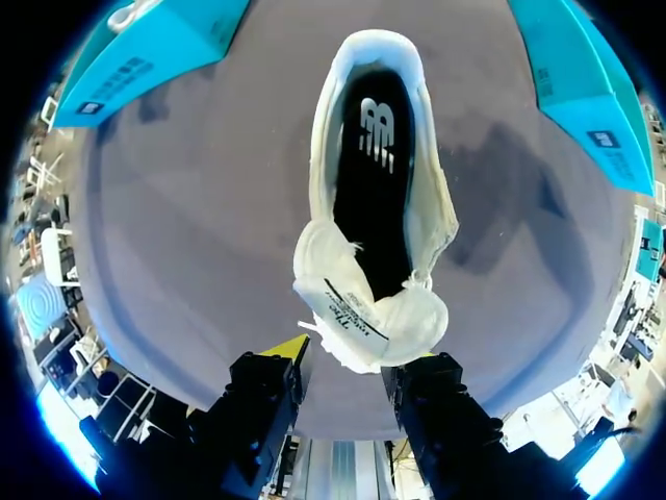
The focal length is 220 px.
The dark insole near (369, 177) has a depth from the camera of 6.4 inches.
The camera is separated from the spot at pixel (380, 428) by 13.0 inches.
The image puts the spot at pixel (179, 285) at a depth of 9.2 inches.
